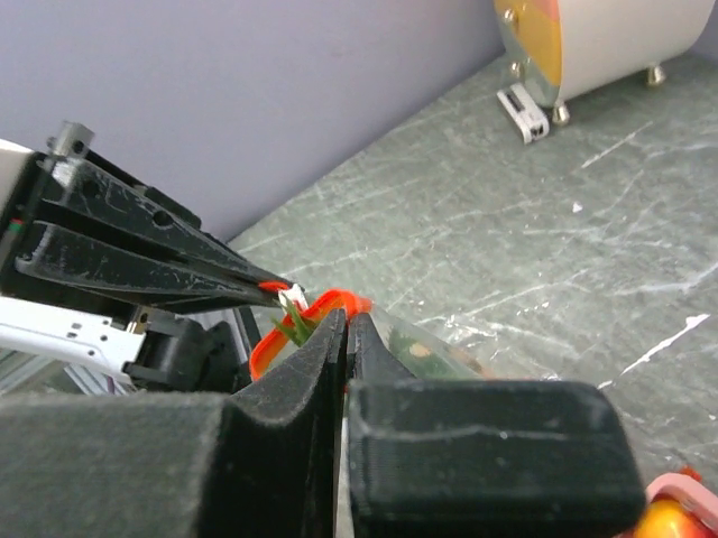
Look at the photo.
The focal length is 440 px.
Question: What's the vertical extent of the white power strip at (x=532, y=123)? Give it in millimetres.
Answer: 29

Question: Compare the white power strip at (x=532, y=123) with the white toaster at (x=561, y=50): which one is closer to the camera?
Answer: white toaster

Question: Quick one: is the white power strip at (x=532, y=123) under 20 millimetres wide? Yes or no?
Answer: No

